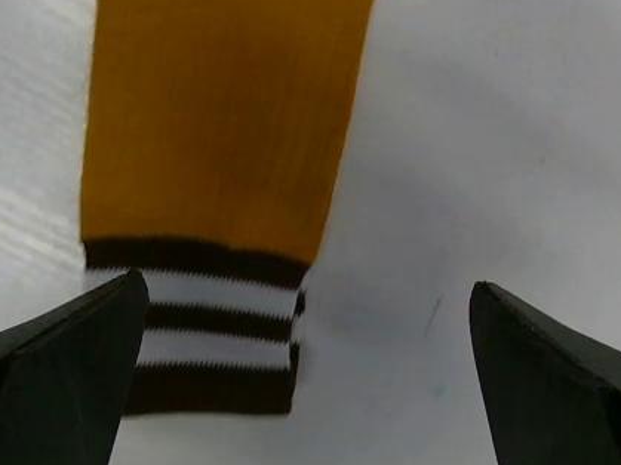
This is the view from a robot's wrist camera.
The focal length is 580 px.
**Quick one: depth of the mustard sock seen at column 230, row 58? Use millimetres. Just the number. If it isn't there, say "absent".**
175

